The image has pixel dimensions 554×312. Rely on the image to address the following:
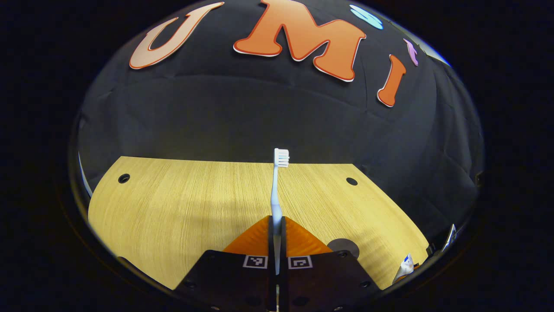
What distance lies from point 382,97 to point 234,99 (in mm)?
589

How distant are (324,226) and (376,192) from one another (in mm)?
348

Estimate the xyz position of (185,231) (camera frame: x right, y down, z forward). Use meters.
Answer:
(-0.193, 0.176, 0.209)

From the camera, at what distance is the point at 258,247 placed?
0.266ft

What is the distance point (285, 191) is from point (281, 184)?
0.033m

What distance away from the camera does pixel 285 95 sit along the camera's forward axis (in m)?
0.356

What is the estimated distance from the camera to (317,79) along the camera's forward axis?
13.12 inches

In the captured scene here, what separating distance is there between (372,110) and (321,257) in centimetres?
61.8

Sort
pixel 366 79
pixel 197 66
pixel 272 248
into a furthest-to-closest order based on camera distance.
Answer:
pixel 366 79 → pixel 197 66 → pixel 272 248

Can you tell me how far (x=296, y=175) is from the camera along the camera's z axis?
48.4 cm

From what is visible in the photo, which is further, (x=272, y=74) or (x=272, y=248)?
(x=272, y=74)

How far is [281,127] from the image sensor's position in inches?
16.64

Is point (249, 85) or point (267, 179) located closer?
point (249, 85)

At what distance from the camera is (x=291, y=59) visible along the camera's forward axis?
0.281 metres

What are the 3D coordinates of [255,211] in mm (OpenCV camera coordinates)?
(-52, 148, 315)

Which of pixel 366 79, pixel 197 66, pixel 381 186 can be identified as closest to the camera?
pixel 197 66

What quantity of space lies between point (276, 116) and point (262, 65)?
17.8 cm

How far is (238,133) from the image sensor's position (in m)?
0.405

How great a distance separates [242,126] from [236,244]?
1.203 ft

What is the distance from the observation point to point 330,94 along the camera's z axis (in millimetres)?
375

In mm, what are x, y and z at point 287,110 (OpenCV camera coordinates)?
(34, -164, 389)

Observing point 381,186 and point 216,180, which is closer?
point 216,180

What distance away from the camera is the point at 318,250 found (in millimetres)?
75
